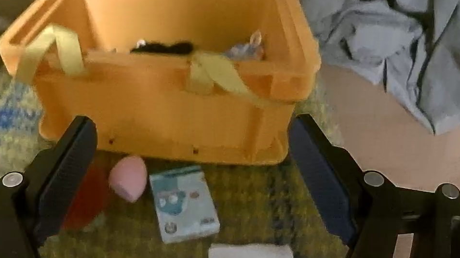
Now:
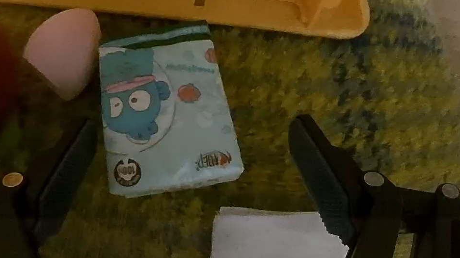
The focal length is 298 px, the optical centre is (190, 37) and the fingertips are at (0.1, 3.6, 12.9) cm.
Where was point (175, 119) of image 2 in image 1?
[189, 205]
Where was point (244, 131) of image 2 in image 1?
[220, 211]
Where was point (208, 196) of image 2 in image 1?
[205, 241]
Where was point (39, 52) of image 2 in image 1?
[120, 179]
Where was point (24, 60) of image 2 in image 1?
[110, 185]
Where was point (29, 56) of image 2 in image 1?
[111, 182]
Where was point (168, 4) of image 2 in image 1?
[179, 153]
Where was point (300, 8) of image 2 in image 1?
[247, 151]
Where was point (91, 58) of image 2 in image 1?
[146, 181]
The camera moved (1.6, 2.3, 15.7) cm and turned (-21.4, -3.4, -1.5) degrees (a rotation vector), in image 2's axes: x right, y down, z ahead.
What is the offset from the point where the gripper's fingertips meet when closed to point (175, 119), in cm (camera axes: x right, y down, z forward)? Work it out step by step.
Match in image 1: (189, 205)
Lens distortion: too large to triangulate
Depth: about 10.7 cm
Right of the camera = (x - centre x) * depth / focal length = (175 - 190) * 10.7 / 298 = -0.5 cm
Down from the camera = (y - centre y) * depth / focal length = (119 - 37) * 10.7 / 298 = 2.9 cm
Offset = (right, down, depth) - fingertips = (-0.5, 2.9, 10.7) - (0.1, 3.6, 12.9) = (-0.6, -0.7, -2.2) cm
Between the fingers? maybe
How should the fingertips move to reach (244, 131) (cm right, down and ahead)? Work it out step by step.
Match in image 1: (220, 211)
Lens distortion: too large to triangulate
Depth: about 13.1 cm
Right of the camera: about 2.5 cm
Down from the camera: about 4.3 cm
Offset = (right, down, depth) - fingertips = (2.5, 4.3, 13.1) - (0.1, 3.6, 12.9) = (2.4, 0.7, 0.2) cm
Between the fingers? maybe
